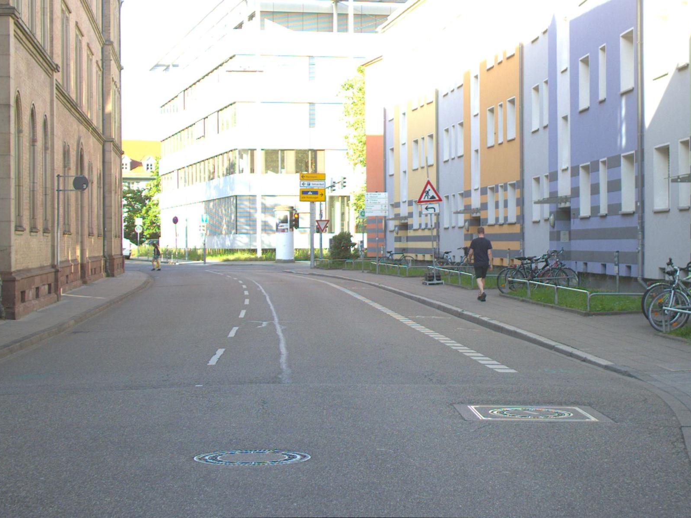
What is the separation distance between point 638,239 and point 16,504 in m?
26.9

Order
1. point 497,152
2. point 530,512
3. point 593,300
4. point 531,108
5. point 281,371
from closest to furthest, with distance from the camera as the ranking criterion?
1. point 530,512
2. point 281,371
3. point 593,300
4. point 531,108
5. point 497,152

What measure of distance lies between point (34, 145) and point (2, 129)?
2.83m

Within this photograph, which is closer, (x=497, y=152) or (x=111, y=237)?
(x=497, y=152)

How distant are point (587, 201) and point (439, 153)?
26890mm

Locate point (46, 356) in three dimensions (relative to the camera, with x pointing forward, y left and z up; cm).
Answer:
(2080, 421, -137)

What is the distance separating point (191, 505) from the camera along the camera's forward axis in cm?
815

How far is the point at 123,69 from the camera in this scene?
2526 inches

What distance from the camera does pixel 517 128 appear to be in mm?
50560

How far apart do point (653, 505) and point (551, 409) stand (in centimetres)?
467

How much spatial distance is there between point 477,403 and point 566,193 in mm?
29508

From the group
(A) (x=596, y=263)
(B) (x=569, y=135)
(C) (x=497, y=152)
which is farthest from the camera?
(C) (x=497, y=152)

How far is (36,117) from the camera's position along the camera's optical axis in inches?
1235

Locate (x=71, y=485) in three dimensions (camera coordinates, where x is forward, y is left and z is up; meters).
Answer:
(8.74, 1.62, -1.33)

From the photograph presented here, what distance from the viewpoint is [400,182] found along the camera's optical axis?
75.3 metres

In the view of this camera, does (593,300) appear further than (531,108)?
No

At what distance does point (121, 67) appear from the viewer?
2525 inches

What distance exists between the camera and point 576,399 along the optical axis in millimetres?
14149

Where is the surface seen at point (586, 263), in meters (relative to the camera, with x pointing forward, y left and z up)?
(39.51, -6.44, -0.13)

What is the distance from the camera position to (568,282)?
3765cm

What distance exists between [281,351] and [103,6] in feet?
120

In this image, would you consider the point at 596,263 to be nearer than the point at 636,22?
No

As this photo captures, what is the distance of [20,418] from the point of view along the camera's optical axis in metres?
12.5
